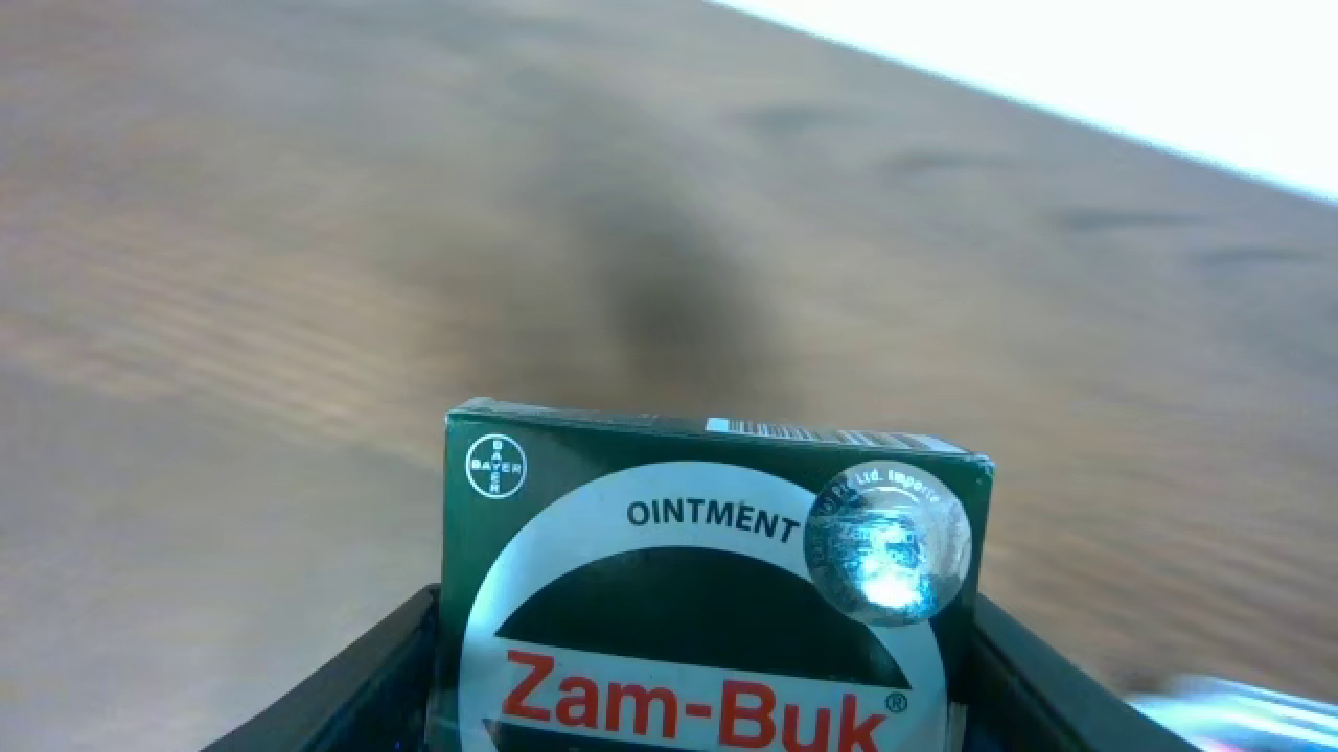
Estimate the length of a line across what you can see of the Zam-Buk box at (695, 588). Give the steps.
Physical span ≈ 6.1 cm
Edge pixels: (444, 573), (970, 606)
Span in the image = √((970 − 444)² + (606 − 573)²) = 527 px
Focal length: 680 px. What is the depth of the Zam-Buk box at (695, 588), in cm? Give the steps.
Depth = focal length × physical span ÷ span in the image = 680 × 6.1 ÷ 527 = 7.9 cm
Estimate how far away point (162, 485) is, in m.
0.280
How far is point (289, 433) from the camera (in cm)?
29.7
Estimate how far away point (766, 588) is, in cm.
7.7
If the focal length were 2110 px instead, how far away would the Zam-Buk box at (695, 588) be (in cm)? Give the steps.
Depth = focal length × physical span ÷ span in the image = 2110 × 6.1 ÷ 527 = 24.4 cm
